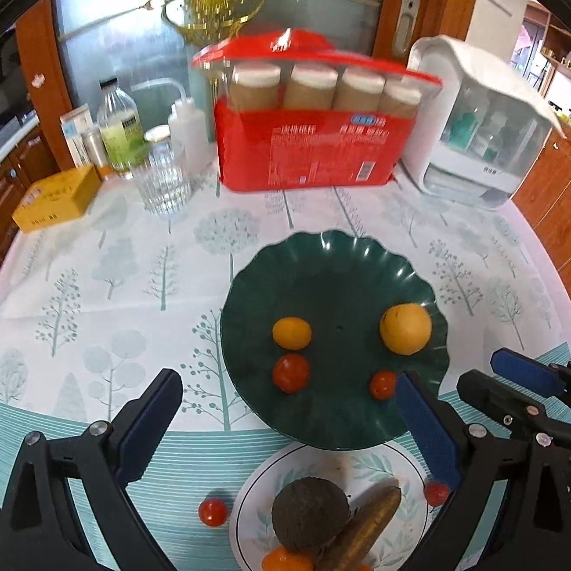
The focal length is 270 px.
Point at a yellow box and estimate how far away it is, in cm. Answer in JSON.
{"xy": [61, 203], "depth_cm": 31.3}
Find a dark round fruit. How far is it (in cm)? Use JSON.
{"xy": [309, 510], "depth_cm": 15.1}
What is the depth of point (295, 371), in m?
0.230
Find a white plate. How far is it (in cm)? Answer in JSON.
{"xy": [356, 472], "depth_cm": 21.2}
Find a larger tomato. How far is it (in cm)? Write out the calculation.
Position in the image: (290, 371)
Endpoints: (277, 386), (305, 359)
Apparent span = sqrt((305 - 277)^2 + (386 - 359)^2) = 39 px
True span ≈ 3.5 cm
Distance from the camera = focal length * true span / apparent span = 270 * 3.5 / 39 = 24.2 cm
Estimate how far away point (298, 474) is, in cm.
21.0
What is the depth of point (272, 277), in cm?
29.4
